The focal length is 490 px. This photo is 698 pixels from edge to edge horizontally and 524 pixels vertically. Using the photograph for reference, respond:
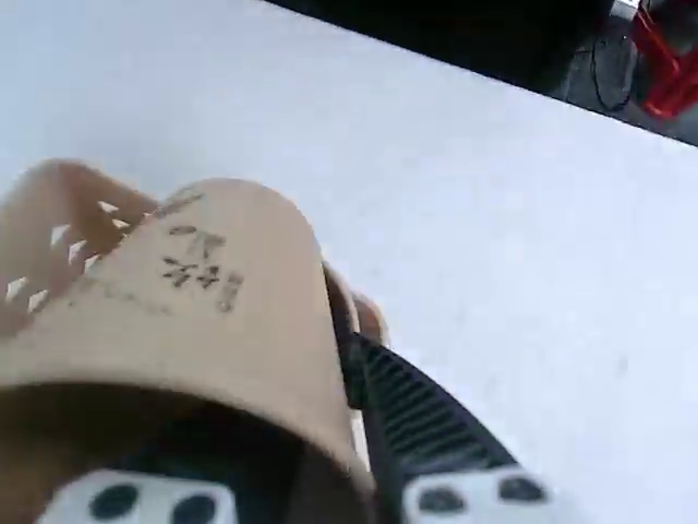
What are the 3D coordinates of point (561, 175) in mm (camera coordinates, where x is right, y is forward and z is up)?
(150, 364, 64)

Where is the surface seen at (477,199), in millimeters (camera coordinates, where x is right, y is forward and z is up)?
(86, 355, 46)

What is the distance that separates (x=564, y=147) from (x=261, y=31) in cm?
24.6

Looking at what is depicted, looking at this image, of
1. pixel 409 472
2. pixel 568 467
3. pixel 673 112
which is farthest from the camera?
pixel 673 112

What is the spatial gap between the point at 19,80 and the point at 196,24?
0.435ft

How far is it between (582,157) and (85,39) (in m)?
0.379

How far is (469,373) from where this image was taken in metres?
0.324

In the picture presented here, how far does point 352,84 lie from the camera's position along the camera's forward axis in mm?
372

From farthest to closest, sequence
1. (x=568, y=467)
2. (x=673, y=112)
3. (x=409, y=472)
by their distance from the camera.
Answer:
(x=673, y=112) → (x=568, y=467) → (x=409, y=472)

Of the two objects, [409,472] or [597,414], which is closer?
[409,472]

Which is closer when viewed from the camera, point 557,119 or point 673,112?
point 557,119

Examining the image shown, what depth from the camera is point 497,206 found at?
1.163ft

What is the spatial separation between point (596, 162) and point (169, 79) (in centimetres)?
32.1

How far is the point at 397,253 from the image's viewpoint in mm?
340

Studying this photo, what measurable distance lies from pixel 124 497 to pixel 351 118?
0.326m

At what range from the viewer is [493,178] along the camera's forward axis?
14.17 inches

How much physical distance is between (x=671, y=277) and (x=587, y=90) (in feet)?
3.371

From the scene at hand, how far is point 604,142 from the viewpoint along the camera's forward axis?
37.3 cm

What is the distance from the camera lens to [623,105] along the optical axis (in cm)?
126.8

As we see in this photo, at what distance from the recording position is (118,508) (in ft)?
0.232

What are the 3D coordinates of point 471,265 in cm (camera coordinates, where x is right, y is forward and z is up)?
(7.9, 34.2, -0.2)

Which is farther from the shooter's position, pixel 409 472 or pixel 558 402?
pixel 558 402

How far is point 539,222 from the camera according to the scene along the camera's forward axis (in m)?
0.354
